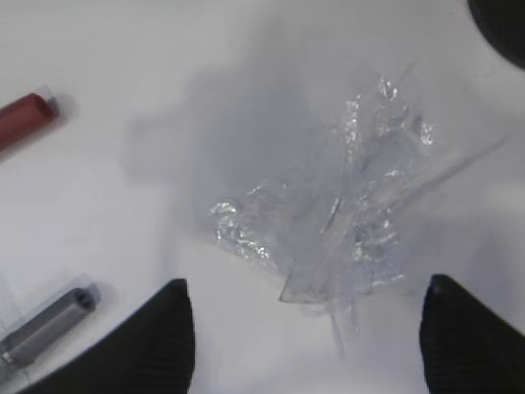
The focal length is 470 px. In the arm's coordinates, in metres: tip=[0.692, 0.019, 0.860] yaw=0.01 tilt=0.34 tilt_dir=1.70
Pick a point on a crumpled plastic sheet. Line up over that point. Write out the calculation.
Crumpled plastic sheet: pixel (336, 219)
Where the gripper would land: (307, 243)
Gap right in the picture ≈ 0.011 m
Gap up in the picture ≈ 0.010 m
Picture right, in the arm's axes = (cos(yaw), sin(yaw)) = (cos(0.01), sin(0.01)) = (1.000, 0.010)
Picture up, in the arm's axes = (-sin(yaw), cos(yaw)) = (-0.010, 1.000)
Move = gap right × picture right + gap up × picture up = 0.011 × (1.000, 0.010) + 0.010 × (-0.010, 1.000) = (0.011, 0.010) m
Goal = tip + move = (0.692, 0.019) + (0.011, 0.010) = (0.703, 0.029) m
Distance to move = √(0.011² + 0.010²) = 0.015 m
Lined up before moving (within 0.02 m)? 0.015 < 0.02, so yes
